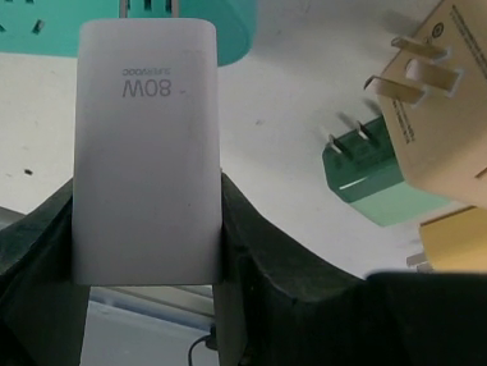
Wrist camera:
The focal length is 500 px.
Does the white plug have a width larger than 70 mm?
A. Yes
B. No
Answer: B
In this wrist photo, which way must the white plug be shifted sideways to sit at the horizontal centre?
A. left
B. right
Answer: B
